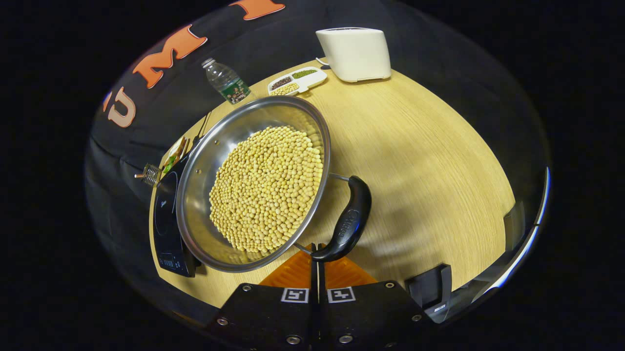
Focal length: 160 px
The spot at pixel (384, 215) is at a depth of six inches.
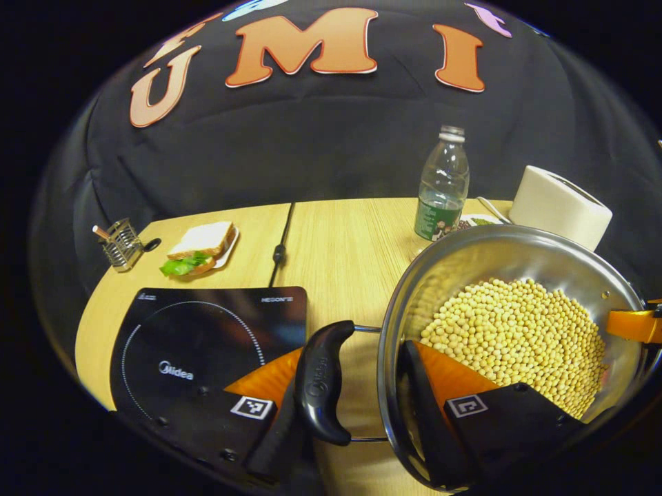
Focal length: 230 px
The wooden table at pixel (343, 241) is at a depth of fifteen inches.
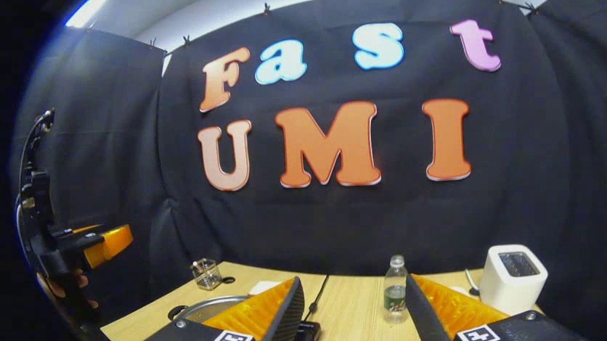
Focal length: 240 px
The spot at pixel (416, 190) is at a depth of twenty-two inches.
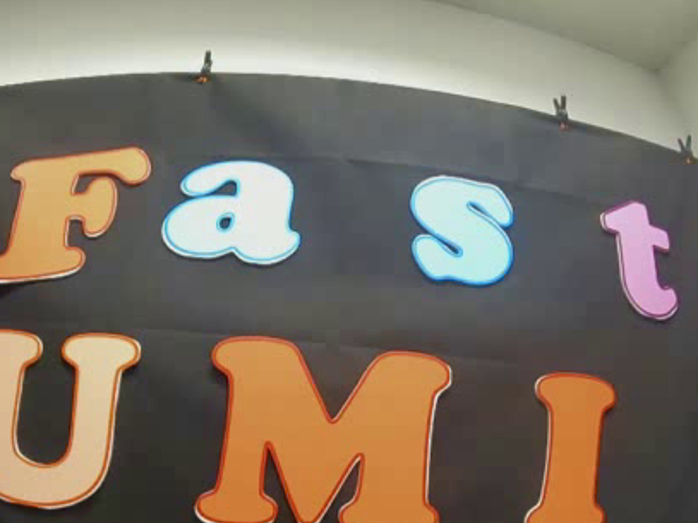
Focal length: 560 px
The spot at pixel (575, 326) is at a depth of thirty-two inches.
